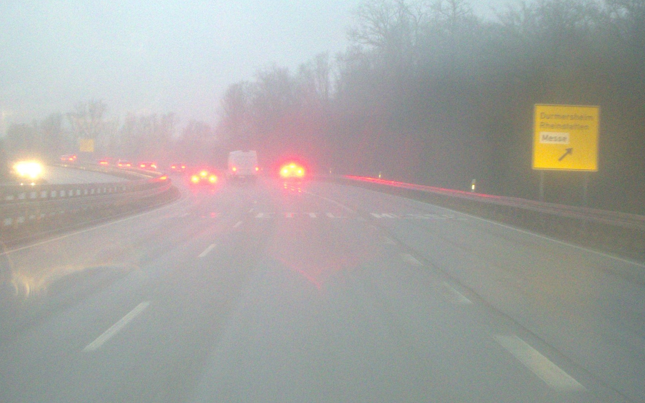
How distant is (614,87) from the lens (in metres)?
43.3

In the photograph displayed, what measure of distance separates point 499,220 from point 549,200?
1.86m

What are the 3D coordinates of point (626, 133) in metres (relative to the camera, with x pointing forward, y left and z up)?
(43.23, -10.39, 2.31)

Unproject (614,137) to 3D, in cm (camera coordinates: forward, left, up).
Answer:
(4341, -1001, 218)

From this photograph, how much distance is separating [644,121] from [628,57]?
7.26 ft

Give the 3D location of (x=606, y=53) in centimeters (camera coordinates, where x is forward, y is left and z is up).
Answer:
(4318, -969, 502)

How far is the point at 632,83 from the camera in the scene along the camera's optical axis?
141ft

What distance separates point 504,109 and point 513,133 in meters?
0.90

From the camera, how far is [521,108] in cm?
4368

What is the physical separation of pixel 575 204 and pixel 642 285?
3534 millimetres

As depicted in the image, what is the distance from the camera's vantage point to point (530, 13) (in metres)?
43.3

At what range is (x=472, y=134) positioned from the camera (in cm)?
4395

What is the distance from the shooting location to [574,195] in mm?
43549

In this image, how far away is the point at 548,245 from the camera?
143 feet

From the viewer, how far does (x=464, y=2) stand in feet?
143

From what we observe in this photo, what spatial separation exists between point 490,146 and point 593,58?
4.60 meters

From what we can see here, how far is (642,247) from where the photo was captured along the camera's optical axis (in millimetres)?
43093

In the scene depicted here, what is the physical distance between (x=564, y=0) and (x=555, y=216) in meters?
7.36
